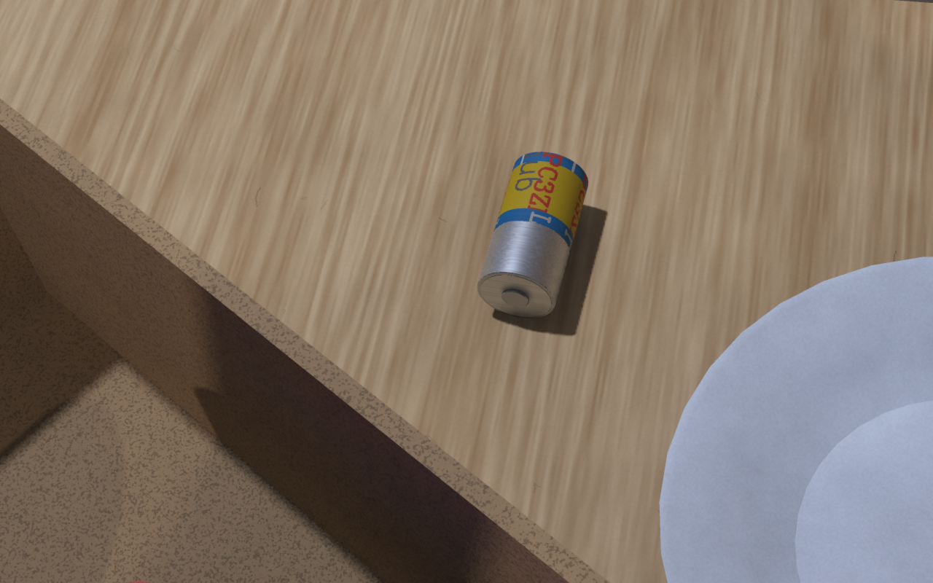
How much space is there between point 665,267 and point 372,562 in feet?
0.47

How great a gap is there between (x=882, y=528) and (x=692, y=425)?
0.207 feet

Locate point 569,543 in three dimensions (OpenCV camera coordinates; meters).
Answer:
(0.031, 0.076, 0.487)

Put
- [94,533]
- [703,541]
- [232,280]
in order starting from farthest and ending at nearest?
[232,280] → [94,533] → [703,541]

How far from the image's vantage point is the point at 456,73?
0.59 metres

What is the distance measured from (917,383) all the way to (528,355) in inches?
4.79

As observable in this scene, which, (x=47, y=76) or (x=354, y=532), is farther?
(x=47, y=76)

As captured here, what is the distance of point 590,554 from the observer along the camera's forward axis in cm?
48.4

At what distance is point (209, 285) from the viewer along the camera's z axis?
403mm

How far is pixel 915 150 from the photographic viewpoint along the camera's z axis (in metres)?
0.56

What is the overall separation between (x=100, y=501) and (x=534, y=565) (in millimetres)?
194

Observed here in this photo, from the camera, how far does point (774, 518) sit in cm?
47.8

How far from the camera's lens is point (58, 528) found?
1.643 ft

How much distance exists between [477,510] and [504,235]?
0.17m

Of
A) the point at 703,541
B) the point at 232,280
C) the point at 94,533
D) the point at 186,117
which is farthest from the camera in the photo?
the point at 186,117

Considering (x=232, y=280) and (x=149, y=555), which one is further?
(x=232, y=280)

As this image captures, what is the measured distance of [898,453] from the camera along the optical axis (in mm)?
489

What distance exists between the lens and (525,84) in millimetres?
589

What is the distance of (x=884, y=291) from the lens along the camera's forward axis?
50.2 centimetres

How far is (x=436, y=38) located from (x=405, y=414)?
6.30 inches

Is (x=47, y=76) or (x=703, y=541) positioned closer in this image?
(x=703, y=541)

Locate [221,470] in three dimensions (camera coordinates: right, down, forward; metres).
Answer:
(-0.077, 0.056, 0.507)

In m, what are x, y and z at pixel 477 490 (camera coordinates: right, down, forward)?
(0.002, 0.045, 0.365)
